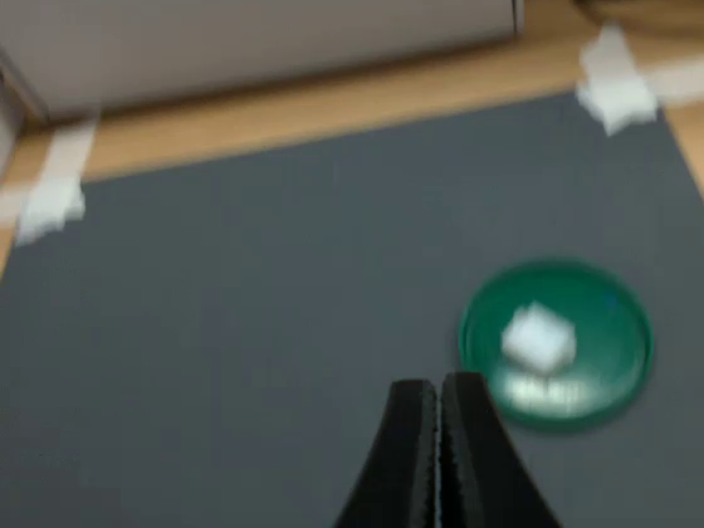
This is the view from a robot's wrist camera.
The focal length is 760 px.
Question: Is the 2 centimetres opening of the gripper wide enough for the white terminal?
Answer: no

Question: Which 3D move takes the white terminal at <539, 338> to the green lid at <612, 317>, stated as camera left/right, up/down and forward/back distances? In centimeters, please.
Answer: right by 3.4 centimetres / up by 0.9 centimetres / forward by 0.6 centimetres

